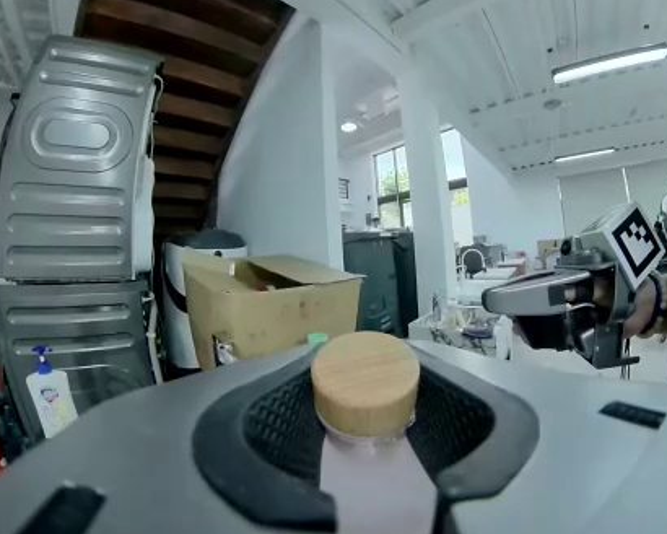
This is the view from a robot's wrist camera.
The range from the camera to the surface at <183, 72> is 118.9 centimetres.
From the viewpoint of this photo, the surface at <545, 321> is 22.3 centimetres away.
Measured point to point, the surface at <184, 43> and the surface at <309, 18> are 84.4 centimetres apart.
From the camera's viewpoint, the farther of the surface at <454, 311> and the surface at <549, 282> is the surface at <454, 311>.
